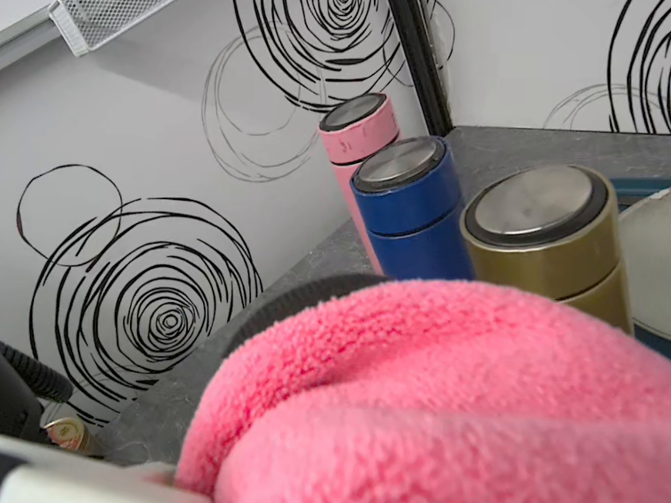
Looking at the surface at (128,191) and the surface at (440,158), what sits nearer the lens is the surface at (440,158).
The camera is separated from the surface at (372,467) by 5.7 centimeters.
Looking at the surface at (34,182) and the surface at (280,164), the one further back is the surface at (280,164).
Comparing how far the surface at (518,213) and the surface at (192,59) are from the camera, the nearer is the surface at (518,213).
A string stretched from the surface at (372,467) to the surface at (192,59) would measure 67.8 centimeters.
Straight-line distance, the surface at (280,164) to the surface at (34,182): 33.0 centimeters.
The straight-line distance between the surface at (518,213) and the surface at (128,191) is 53.3 centimeters.
